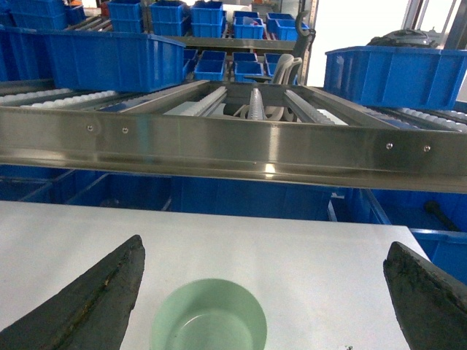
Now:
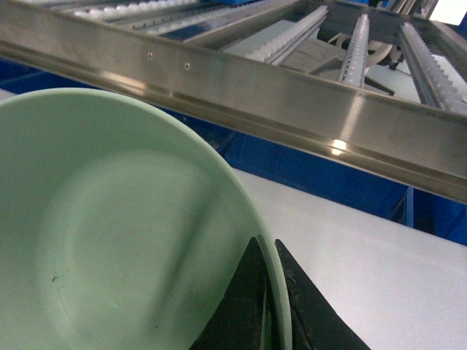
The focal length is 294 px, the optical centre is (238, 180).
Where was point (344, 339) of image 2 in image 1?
on the gripper
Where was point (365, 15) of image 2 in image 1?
[256, 89]
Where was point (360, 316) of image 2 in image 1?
[316, 292]
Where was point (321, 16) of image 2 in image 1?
[222, 93]
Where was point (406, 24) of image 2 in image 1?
[287, 90]
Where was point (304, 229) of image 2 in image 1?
[252, 243]
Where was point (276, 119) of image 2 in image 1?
[206, 157]
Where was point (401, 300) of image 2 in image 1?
[342, 272]
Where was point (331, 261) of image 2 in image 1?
[281, 260]
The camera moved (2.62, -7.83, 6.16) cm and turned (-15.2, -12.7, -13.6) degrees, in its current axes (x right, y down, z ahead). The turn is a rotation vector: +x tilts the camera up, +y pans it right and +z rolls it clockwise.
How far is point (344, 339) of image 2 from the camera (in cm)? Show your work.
Same point in image 1: it moves with the camera, so can't triangulate
Depth by eye: about 6.1 cm
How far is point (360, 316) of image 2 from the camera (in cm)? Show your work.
Same point in image 1: (316, 292)
Lens distortion: small
With the camera's turn undone = (316, 292) rotated by (15.2, 12.7, 13.6) degrees = (362, 237)
Parallax in y = 237 - 316 = -79 px
Pixels from centre = 237 - 180 = 57 px
Depth = (focal length * move down - pixels from centre * move ahead) / parallax = (294 * (-7.83) - 57 * 6.16) / (-79) = (-2302.02 - 351.12) / (-79) = -2653.14 / (-79) = 33.6 cm
